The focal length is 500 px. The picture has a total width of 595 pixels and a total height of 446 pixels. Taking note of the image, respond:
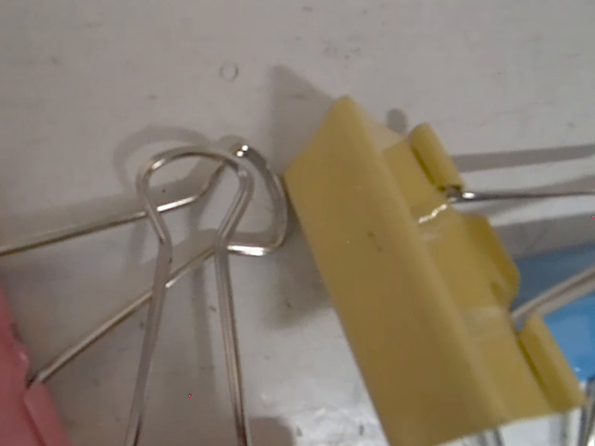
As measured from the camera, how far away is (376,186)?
8.3 centimetres

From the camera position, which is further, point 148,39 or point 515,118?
point 515,118

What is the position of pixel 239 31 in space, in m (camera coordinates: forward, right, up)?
(0.099, -0.012, 0.033)

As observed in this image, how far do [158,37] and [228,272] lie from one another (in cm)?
4.3

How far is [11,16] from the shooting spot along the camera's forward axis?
3.40 inches

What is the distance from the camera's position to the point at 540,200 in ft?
0.38

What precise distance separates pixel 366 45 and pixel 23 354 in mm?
84

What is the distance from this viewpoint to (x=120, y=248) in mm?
92

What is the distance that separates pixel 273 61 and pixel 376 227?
0.04 metres

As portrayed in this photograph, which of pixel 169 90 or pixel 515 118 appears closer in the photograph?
pixel 169 90

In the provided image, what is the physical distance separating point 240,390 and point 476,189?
0.199 ft

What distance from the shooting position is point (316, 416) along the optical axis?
10.3cm

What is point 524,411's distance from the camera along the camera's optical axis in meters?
0.08

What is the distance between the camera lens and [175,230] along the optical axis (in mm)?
95

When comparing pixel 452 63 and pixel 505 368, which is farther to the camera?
pixel 452 63

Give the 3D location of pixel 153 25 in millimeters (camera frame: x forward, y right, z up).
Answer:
(94, -27, 34)

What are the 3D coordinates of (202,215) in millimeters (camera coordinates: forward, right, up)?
(96, -19, 1)

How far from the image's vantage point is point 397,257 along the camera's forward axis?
0.08 metres

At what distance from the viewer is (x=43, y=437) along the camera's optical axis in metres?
0.08

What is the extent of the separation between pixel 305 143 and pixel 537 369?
5.2 centimetres
